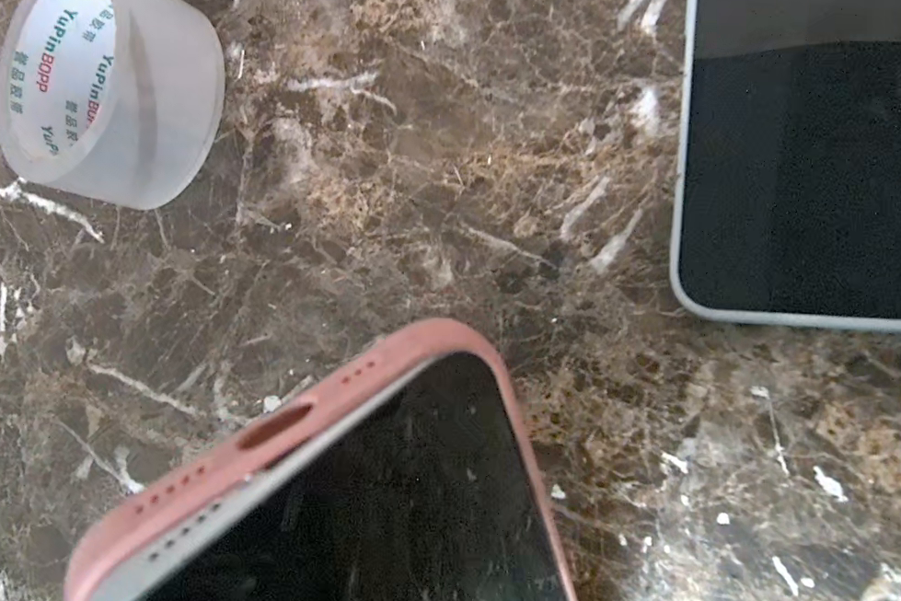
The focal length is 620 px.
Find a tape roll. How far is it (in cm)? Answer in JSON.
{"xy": [152, 81], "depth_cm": 25.8}
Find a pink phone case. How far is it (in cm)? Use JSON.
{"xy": [189, 488], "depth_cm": 8.7}
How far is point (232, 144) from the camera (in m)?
0.282
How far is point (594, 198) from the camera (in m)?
0.206
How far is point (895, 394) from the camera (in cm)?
16.6
